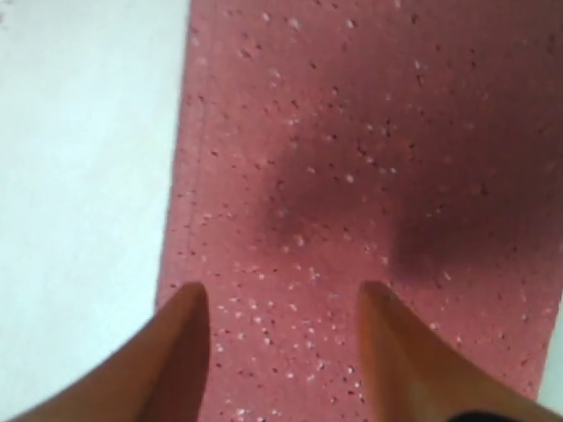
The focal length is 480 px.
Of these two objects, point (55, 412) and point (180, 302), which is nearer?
point (55, 412)

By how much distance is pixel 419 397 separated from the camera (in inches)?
2.95

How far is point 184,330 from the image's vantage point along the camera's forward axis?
3.76 inches

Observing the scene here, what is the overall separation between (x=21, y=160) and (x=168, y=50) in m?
0.088

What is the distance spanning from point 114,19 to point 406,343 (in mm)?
182

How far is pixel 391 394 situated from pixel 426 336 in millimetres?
13

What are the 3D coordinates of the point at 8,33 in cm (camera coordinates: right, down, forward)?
(-12.4, -8.1, 21.5)

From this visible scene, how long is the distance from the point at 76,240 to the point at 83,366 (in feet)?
0.193

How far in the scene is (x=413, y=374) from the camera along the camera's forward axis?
7.9cm

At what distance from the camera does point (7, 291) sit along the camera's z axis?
0.230 metres

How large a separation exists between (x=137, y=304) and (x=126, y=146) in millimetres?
71

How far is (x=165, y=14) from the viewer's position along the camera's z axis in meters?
0.197

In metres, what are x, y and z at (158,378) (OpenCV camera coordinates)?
(-0.020, 0.027, 0.079)

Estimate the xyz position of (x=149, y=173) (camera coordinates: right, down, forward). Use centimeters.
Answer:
(-5.8, -1.7, 20.7)

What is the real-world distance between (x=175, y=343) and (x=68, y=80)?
0.165 m

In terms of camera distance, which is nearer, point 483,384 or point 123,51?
point 483,384

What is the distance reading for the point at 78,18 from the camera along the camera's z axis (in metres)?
0.206

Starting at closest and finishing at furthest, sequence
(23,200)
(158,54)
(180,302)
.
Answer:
(180,302)
(158,54)
(23,200)

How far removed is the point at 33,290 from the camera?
0.227 metres

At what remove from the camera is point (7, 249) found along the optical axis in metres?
0.228

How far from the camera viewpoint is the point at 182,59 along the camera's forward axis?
7.77 inches

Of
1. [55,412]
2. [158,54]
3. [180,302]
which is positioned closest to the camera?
[55,412]

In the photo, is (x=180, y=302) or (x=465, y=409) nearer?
(x=465, y=409)
